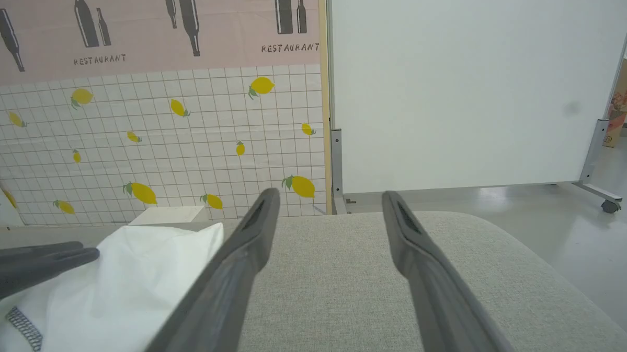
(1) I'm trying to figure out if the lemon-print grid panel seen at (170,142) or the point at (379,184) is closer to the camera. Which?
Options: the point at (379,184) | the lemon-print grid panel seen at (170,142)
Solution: the lemon-print grid panel seen at (170,142)
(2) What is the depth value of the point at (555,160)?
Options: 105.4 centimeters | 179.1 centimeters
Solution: 105.4 centimeters
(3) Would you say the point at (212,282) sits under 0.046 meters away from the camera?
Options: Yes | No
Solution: No
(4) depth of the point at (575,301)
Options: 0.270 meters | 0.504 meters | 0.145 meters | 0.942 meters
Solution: 0.270 meters
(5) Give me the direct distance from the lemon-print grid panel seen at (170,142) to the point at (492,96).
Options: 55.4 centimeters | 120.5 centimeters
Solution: 120.5 centimeters
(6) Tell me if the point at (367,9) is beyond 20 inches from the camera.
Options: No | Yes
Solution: Yes
